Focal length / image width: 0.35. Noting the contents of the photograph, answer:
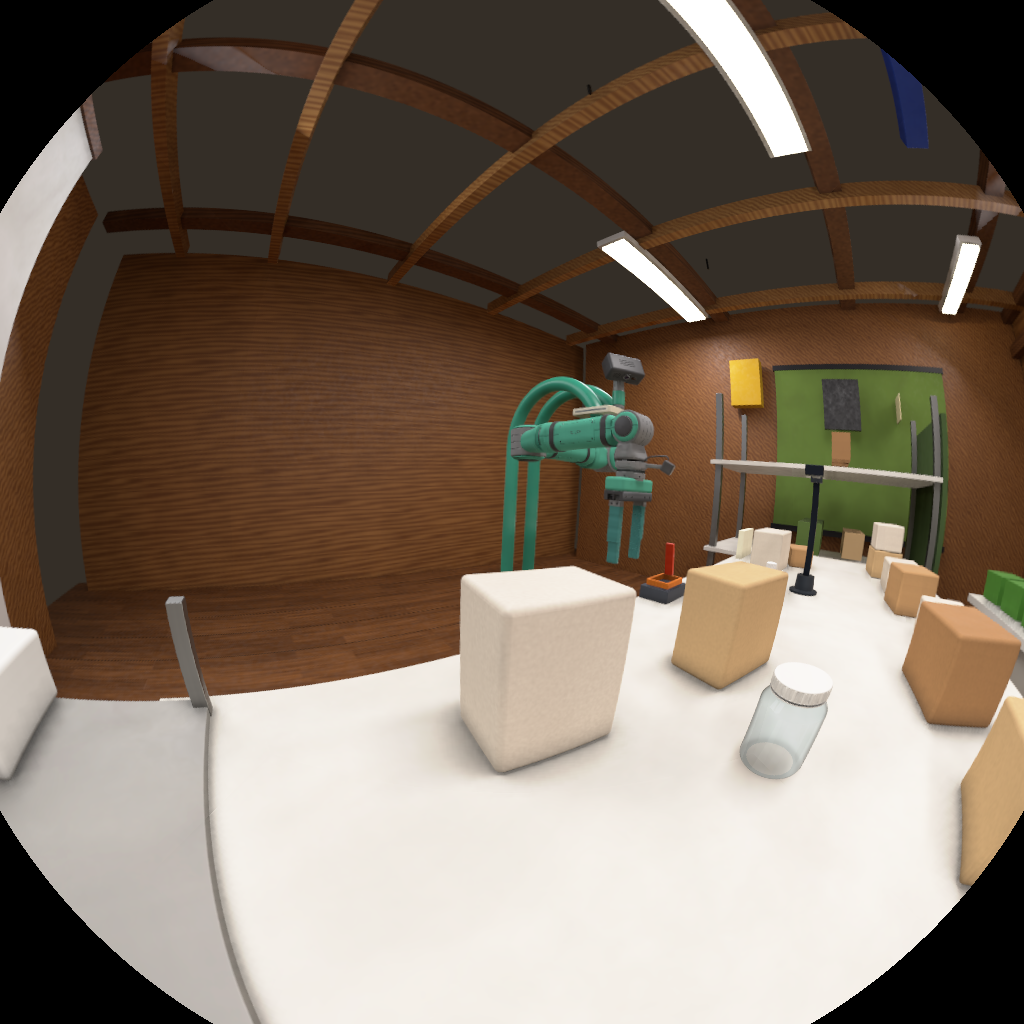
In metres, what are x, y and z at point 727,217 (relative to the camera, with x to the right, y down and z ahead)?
(1.543, -2.108, 1.601)

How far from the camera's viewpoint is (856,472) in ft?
4.92

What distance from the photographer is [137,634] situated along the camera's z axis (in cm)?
140.8

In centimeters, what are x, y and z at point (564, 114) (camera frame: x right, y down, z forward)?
(29.2, -220.7, 107.3)

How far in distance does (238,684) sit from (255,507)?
201.8 centimetres

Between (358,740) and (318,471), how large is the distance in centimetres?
344.0

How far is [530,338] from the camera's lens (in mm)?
4719

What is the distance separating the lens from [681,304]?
2.99m

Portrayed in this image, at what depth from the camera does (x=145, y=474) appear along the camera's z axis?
2.04 m

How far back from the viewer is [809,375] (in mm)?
2598

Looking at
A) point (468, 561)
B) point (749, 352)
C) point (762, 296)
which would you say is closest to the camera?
point (762, 296)

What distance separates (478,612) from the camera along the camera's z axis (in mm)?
342

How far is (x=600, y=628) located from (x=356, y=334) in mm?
3939

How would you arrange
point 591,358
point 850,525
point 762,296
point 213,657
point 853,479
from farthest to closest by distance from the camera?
point 591,358, point 762,296, point 850,525, point 853,479, point 213,657

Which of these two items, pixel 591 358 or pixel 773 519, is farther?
pixel 591 358

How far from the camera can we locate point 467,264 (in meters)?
2.99

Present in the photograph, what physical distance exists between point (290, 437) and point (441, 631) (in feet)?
7.72

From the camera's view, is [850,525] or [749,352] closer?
[850,525]

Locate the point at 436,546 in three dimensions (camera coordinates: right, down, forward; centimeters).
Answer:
(-89.6, 41.0, 416.6)

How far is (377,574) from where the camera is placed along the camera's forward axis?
372.5cm

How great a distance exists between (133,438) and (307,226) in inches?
97.54

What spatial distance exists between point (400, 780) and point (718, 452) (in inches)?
107.97

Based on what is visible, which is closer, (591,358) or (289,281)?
(289,281)
